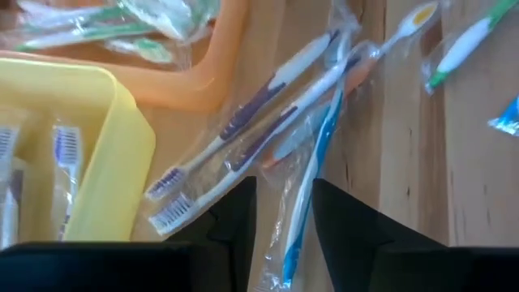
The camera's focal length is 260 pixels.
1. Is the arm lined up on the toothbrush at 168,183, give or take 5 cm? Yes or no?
no
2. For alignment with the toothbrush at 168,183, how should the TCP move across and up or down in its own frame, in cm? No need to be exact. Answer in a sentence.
To line the gripper up with the toothbrush at 168,183 in its own frame, it should move 7 cm left and 3 cm down.
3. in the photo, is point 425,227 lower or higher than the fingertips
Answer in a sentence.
In the photo, point 425,227 appears lower than the fingertips.
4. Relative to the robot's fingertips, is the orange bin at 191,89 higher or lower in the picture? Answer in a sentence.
In the picture, the orange bin at 191,89 appears higher than the robot's fingertips.
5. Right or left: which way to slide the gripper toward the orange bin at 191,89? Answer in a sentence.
The side of the gripper that the orange bin is on is the left.
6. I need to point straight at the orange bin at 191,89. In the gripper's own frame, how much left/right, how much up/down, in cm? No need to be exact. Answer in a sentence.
The alignment correction needed for the orange bin at 191,89 in the gripper frame is 5 cm left and 3 cm up.
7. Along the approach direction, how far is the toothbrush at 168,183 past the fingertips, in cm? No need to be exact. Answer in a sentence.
Ignoring sideways offset, the toothbrush at 168,183 is ahead of the fingertips along the tool axis by 7 cm.
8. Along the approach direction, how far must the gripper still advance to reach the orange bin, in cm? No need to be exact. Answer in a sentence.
Depth-wise, along the approach, the orange bin lies in front of the fingers by 7 cm.
